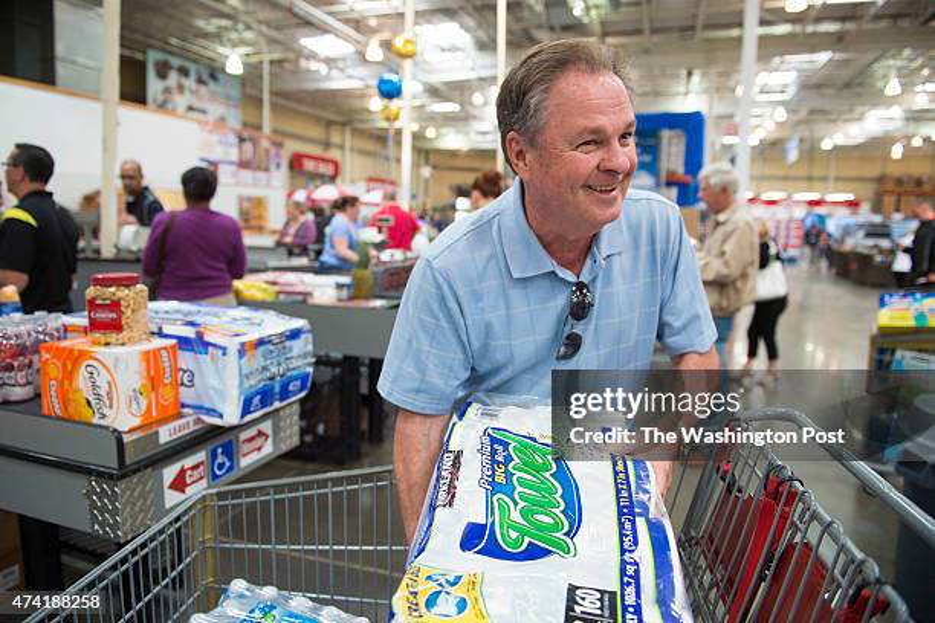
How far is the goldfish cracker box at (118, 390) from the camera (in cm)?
172.2
